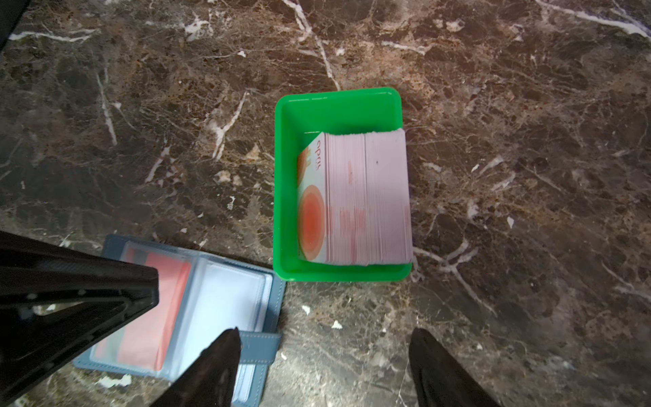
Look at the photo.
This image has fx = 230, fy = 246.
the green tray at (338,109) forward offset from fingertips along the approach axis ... 14 cm
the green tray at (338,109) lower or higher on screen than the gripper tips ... Higher
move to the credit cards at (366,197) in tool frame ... Right: 3 cm / up: 2 cm / forward: 8 cm
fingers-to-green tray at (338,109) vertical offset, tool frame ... Up: 7 cm
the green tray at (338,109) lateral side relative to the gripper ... Right
